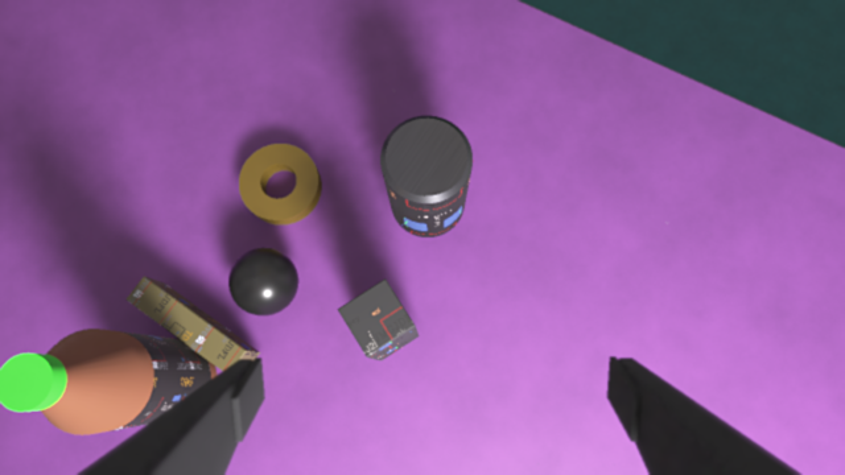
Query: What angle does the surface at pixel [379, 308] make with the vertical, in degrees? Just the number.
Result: 90
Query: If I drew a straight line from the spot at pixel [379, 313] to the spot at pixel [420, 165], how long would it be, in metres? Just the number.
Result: 0.107
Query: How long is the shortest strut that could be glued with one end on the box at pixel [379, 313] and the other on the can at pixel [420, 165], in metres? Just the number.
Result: 0.058
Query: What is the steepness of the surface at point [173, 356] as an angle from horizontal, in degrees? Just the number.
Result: 90
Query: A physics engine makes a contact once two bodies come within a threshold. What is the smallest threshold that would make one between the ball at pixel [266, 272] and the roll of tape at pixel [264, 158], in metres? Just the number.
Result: 0.028
